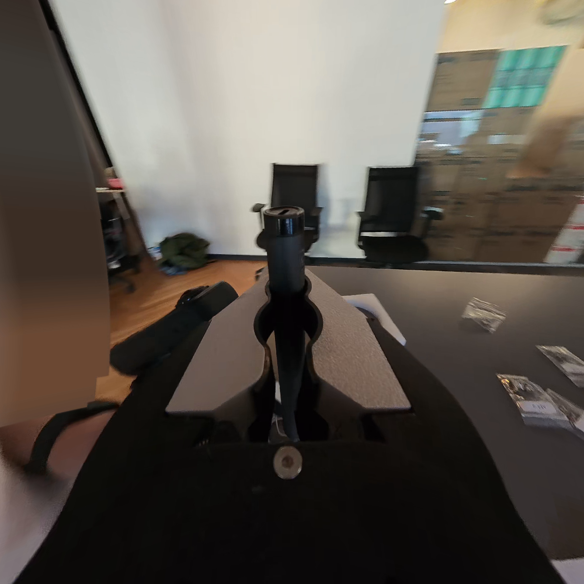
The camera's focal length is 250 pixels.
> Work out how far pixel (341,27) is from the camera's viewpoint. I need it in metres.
Approximately 1.71 meters.
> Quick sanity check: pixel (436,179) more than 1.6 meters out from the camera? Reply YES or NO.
YES.
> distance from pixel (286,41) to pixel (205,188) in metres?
Approximately 1.32 meters.
